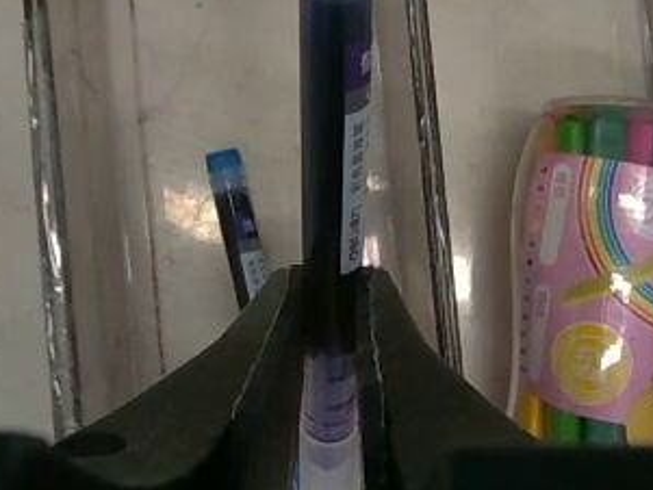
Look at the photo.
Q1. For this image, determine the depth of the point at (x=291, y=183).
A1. That's 23.6 centimeters.

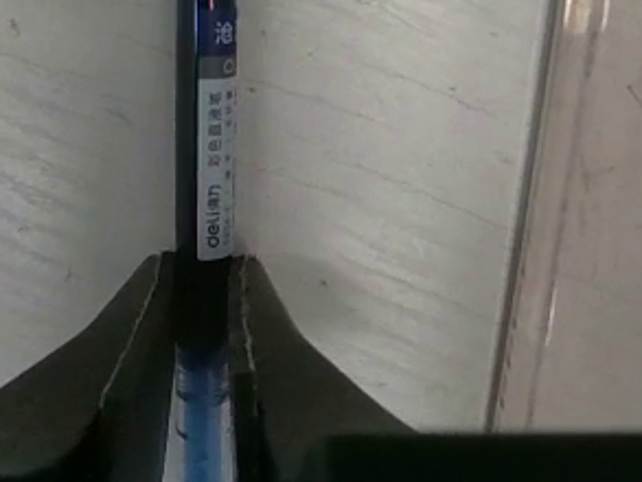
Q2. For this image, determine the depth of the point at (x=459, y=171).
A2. That's 14.7 centimeters.

